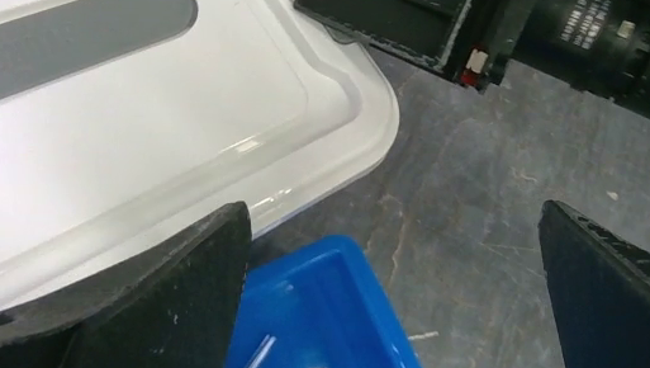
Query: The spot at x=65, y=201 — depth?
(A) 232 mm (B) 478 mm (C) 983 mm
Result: (A)
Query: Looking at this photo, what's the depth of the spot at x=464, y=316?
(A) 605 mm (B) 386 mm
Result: (B)
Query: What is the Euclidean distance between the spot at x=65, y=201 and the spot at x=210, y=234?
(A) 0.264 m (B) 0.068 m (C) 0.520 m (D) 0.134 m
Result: (D)
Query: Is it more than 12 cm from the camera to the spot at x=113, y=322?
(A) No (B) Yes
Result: (A)
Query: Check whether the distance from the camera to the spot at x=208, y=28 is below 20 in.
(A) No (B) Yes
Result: (B)
